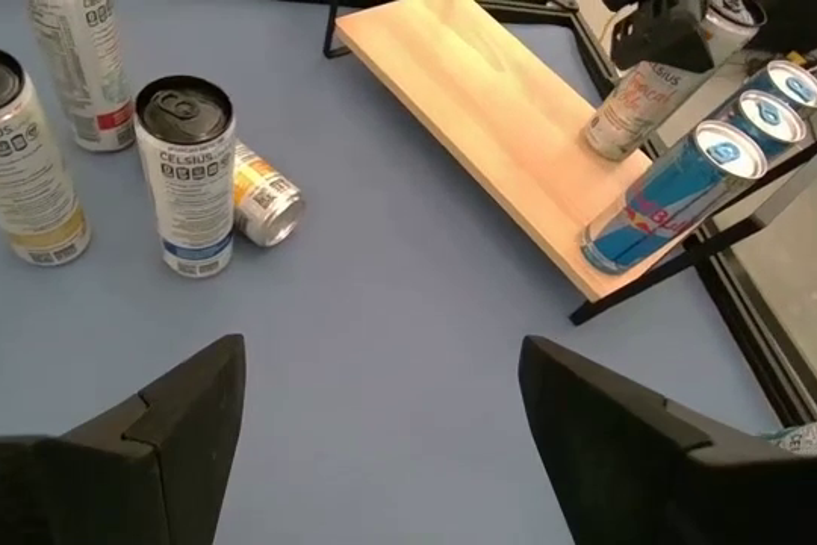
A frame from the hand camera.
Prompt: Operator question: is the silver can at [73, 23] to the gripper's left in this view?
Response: yes

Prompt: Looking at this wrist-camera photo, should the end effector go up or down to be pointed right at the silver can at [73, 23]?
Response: up

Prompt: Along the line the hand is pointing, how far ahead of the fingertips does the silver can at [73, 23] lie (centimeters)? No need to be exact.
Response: around 27 cm

